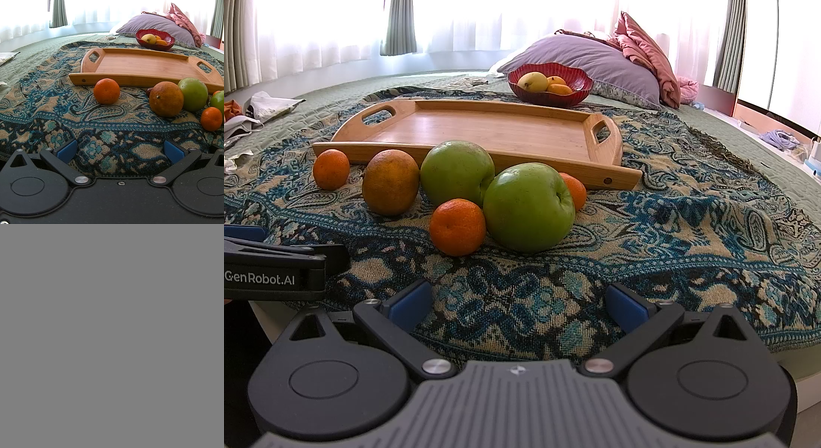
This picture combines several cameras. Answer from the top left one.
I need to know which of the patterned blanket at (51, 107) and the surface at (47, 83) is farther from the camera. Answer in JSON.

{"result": "surface at (47, 83)"}

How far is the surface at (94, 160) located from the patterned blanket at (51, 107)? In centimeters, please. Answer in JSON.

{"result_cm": 11.0}

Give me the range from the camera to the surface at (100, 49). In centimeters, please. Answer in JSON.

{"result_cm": 41.4}

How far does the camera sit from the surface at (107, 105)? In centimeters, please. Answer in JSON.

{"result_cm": 20.6}

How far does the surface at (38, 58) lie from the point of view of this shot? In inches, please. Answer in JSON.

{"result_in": 19.8}

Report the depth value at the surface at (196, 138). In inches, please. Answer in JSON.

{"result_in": 5.7}

